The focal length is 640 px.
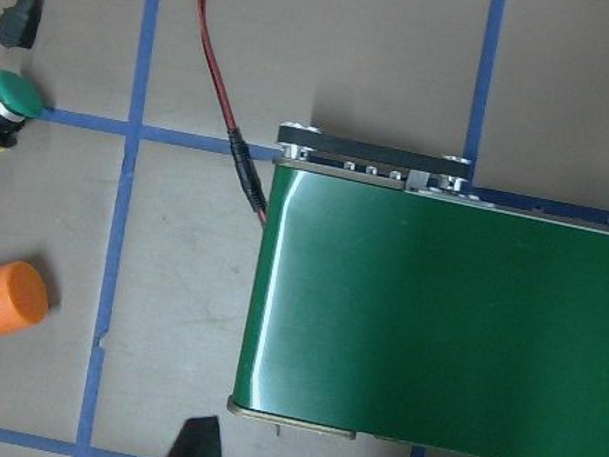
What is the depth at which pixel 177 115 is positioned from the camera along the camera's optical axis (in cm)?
46.3

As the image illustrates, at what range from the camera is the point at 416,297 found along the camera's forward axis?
382 mm

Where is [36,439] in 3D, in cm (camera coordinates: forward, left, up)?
(49.7, 19.6, -15.5)

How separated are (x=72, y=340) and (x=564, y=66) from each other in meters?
0.40

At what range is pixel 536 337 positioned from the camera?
0.38 m

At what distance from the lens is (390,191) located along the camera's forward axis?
1.238 ft

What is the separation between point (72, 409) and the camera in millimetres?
492

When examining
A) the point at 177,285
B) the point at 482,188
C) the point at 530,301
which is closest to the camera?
the point at 530,301

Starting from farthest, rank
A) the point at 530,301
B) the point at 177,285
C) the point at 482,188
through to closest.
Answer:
the point at 177,285 > the point at 482,188 > the point at 530,301

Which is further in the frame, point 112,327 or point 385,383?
point 112,327

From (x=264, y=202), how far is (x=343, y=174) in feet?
0.31

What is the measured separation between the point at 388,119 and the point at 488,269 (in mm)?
134

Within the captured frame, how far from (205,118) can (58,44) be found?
116 mm

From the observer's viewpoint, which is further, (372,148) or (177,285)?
(177,285)

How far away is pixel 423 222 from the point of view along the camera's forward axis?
0.38 metres

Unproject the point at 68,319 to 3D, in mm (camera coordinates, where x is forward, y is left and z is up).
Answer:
(486, 171, -66)

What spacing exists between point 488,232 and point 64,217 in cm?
30.1

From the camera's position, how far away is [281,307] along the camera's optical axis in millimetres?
391

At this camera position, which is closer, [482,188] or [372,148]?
[372,148]

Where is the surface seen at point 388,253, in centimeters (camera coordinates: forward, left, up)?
(38.1, -5.0, -1.5)

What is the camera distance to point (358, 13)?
44.3 centimetres

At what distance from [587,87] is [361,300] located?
0.728ft

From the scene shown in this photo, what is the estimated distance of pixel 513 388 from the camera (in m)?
0.38
